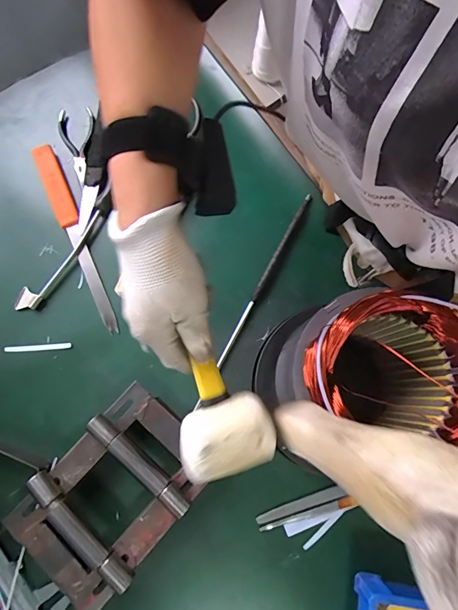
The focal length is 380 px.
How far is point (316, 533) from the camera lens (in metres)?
0.421

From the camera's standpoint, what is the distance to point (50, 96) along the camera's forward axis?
0.549m

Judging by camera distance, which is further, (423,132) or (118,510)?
(118,510)

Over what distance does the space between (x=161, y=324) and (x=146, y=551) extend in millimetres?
276

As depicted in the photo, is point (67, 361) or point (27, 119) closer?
point (67, 361)

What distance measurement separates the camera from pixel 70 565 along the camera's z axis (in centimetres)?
38.6

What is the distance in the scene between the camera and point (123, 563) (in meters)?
0.377

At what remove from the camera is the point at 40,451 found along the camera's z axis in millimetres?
431

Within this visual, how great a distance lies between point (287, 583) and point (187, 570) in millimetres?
111

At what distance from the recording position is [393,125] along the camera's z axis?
0.169 m

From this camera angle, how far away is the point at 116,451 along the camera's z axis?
39.2 centimetres

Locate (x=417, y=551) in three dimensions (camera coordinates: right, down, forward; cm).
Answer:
(4.2, 5.4, 8.2)

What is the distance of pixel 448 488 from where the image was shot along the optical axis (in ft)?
0.337

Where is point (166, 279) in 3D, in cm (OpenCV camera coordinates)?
(-4.2, -1.7, 24.9)

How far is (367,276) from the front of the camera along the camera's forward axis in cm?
41.6

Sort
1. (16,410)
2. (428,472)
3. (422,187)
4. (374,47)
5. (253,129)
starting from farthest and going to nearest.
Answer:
(253,129) > (16,410) > (422,187) > (374,47) > (428,472)

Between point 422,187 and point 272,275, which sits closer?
point 422,187

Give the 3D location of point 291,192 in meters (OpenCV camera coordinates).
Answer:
(0.086, -0.156, 0.517)

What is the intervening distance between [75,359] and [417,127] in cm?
42.3

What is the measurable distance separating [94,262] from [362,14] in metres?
0.411

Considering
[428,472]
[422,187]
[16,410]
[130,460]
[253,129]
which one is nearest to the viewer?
[428,472]

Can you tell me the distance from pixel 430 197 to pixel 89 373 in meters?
0.403

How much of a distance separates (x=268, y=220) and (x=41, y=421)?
14.74 inches
